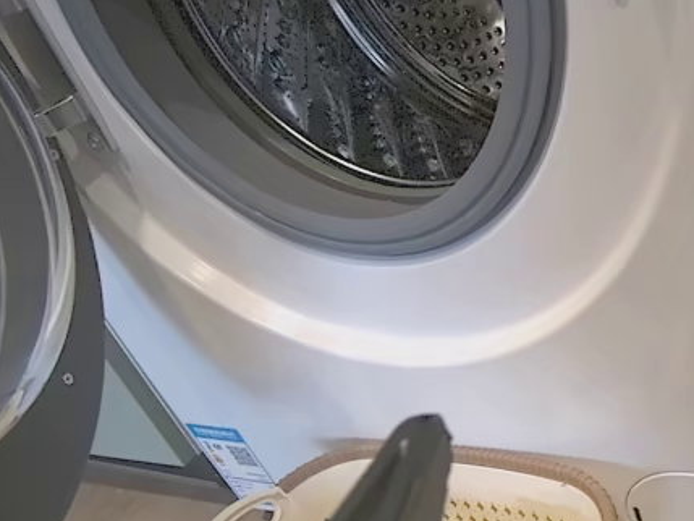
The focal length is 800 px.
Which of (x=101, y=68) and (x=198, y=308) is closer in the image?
(x=101, y=68)

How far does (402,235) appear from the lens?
1.763ft

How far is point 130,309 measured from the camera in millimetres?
733

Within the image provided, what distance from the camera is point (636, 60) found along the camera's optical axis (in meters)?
0.374

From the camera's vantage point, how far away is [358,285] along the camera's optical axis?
0.586m

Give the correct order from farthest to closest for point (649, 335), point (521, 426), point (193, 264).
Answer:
point (193, 264)
point (521, 426)
point (649, 335)

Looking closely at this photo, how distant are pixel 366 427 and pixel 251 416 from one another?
0.405 feet

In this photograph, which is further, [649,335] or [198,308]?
[198,308]

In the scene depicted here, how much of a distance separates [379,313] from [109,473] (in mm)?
630

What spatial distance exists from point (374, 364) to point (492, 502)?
13.8 centimetres

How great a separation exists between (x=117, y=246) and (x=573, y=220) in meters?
0.374

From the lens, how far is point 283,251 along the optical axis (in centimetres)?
61.2

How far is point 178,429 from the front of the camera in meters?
0.855

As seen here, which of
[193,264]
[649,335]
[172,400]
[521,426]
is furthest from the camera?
[172,400]

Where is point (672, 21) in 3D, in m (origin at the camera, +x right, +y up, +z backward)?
(0.144, 0.111, -0.347)

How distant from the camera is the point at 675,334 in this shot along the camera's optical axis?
17.08 inches

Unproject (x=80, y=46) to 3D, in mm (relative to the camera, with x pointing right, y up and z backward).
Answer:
(-161, 134, -593)

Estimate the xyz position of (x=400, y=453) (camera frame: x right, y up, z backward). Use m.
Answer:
(0.006, -0.024, -0.099)

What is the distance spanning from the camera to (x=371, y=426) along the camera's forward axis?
0.652 meters

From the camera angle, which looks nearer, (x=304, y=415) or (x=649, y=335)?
(x=649, y=335)

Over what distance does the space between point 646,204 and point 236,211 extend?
309 mm

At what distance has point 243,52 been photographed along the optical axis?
0.654 m

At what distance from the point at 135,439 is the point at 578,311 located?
556 millimetres
